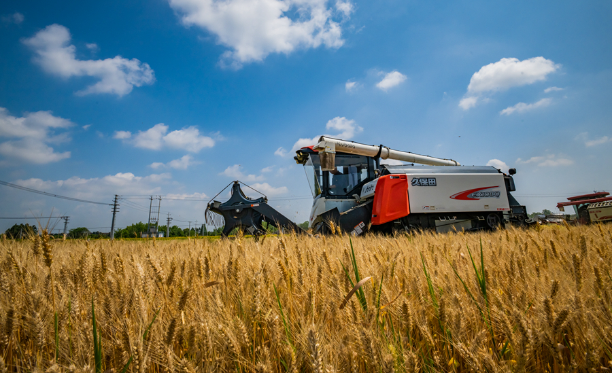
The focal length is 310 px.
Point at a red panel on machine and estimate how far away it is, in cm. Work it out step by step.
Pixel: (390, 199)
Endpoints: (381, 223), (399, 174)
Size in pixels = √((399 − 381)² + (223 − 174)²) = 52 px
Real size ≈ 81.9 cm
Distance from the camera = focal length × real size / size in pixels = 310 × 81.9 / 52 = 488.2 cm
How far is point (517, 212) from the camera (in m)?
5.618
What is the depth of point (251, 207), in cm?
506.9
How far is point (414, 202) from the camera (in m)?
4.985
